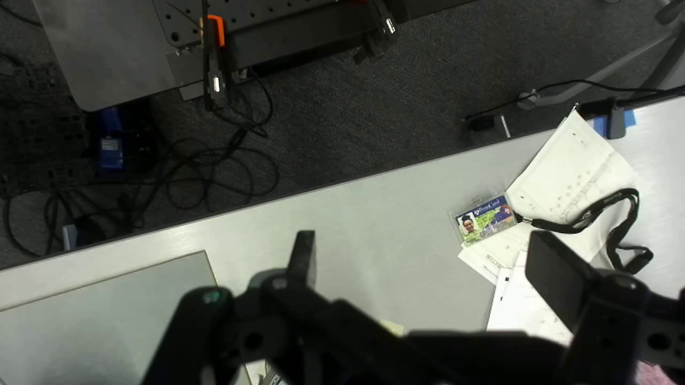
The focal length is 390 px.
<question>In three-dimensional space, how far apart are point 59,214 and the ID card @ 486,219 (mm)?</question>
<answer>1337 millimetres</answer>
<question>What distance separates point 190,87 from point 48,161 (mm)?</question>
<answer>432 millimetres</answer>
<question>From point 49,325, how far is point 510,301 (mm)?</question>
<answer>723 millimetres</answer>
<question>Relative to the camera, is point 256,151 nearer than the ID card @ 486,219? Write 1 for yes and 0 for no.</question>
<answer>0</answer>
